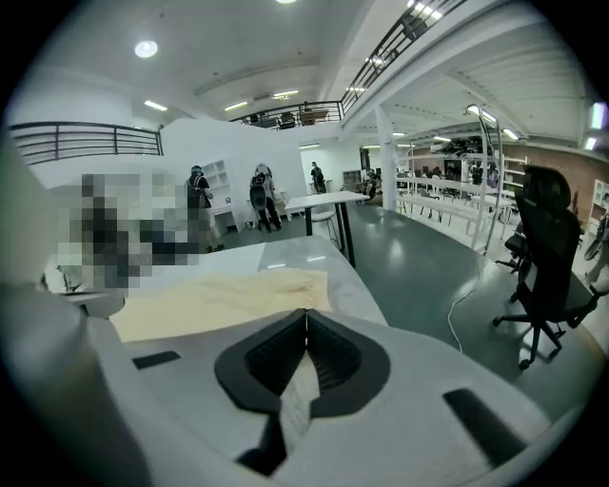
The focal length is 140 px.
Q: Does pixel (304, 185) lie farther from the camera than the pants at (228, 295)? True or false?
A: true
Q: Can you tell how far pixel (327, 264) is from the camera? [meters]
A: 0.387
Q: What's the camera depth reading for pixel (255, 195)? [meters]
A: 2.615
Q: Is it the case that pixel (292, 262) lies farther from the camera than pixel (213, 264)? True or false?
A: false
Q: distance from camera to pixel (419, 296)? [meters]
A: 1.015
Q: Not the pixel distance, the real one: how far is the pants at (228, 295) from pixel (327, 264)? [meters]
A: 0.264
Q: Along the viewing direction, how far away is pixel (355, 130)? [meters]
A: 4.246
